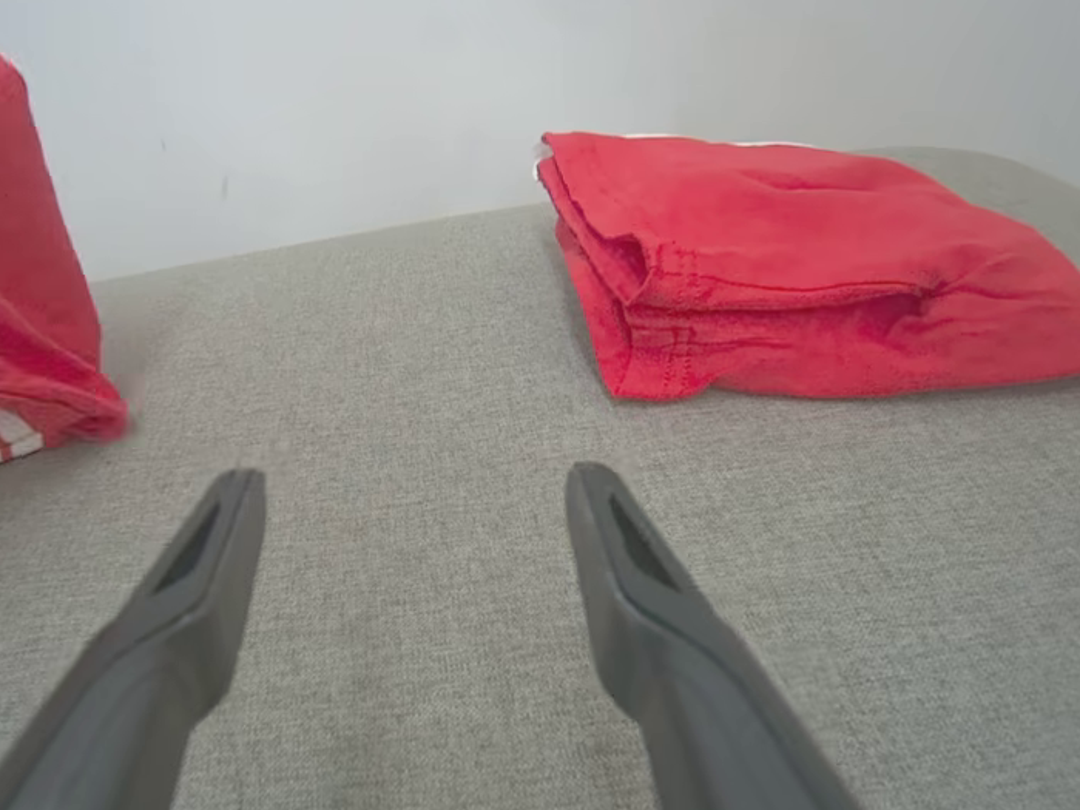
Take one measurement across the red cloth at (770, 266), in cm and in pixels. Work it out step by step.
Actual size ≈ 15.3 cm
Opposite edges: (568, 266), (1073, 266)
Apparent size = 1073 − 568 = 505 px
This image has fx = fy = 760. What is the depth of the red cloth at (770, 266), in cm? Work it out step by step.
Depth = focal length × actual size ÷ apparent size = 760 × 15.3 ÷ 505 = 23.0 cm
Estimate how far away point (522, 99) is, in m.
0.536
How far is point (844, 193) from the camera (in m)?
0.258
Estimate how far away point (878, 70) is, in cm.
53.6
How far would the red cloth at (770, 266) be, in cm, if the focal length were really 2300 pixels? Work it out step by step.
Depth = focal length × actual size ÷ apparent size = 2300 × 15.3 ÷ 505 = 69.7 cm
